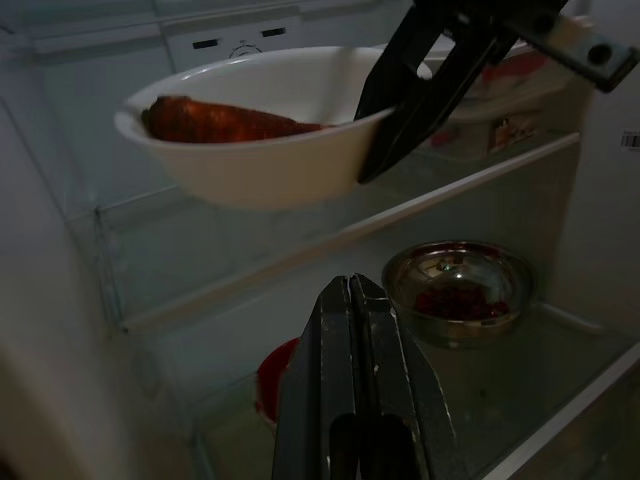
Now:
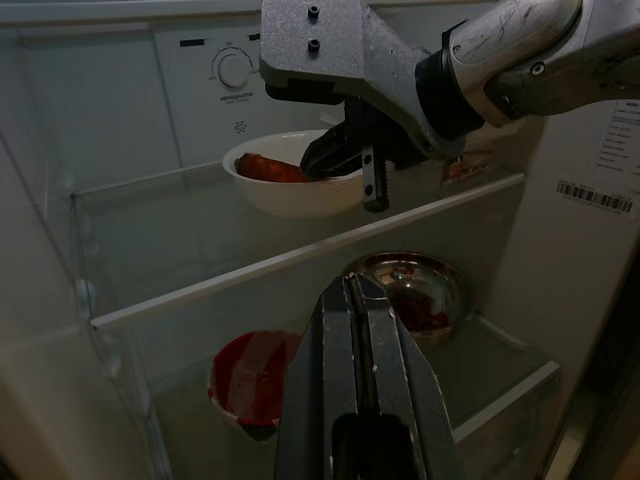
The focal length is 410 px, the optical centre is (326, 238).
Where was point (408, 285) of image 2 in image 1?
[458, 275]
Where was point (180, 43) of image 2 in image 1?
[193, 45]
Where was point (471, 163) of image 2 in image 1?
[518, 126]
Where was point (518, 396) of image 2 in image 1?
[606, 386]
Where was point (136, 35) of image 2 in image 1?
[149, 41]
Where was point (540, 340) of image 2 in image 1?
[621, 321]
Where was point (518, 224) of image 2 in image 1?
[577, 191]
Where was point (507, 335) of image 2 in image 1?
[579, 320]
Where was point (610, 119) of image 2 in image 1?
out of view
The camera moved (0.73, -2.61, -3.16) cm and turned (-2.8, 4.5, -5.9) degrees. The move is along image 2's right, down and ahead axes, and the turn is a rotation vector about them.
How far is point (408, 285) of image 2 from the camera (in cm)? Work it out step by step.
In image 1: (458, 275)
Lens distortion: small
Without the rotation = (458, 275) rotated by (2.8, -4.5, 5.9) degrees = (420, 266)
Shift in y = 266 − 285 = -19 px
Pixels from centre = 266 − 238 = 28 px
Depth = (focal length × move down − pixels from centre × move ahead) / shift = (410 × (-2.61) − 28 × (-3.16)) / (-19) = (-1070.1 − (-88.48)) / (-19) = -981.62 / (-19) = 51.7 cm
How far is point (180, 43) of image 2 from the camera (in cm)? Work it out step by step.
In image 1: (193, 45)
Lens distortion: small
Without the rotation = (193, 45) rotated by (2.8, -4.5, 5.9) degrees = (175, -1)
Shift in y = -1 − 43 = -44 px
Pixels from centre = -1 − 238 = -239 px
Depth = (focal length × move down − pixels from centre × move ahead) / shift = (410 × (-2.61) − (-239) × (-3.16)) / (-44) = (-1070.1 − 755.24) / (-44) = -1825.34 / (-44) = 41.5 cm
